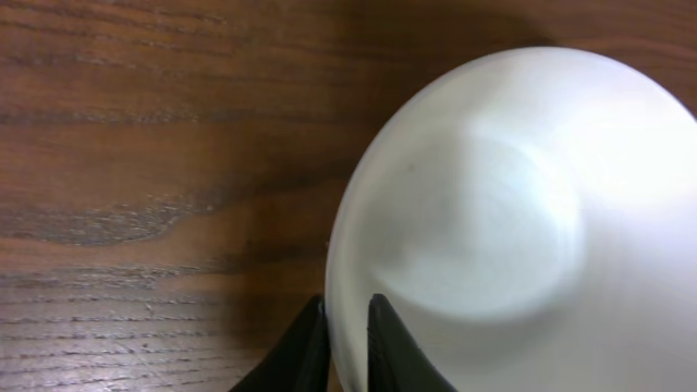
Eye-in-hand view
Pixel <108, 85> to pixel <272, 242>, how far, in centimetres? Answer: About 7.1 cm
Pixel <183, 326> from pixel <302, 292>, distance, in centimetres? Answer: About 3.9 cm
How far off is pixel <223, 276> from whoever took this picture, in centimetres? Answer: About 11.7 cm
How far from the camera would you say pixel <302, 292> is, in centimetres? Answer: About 12.3 cm
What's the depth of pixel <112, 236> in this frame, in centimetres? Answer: About 10.8 cm
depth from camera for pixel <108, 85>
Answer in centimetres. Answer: About 10.9 cm
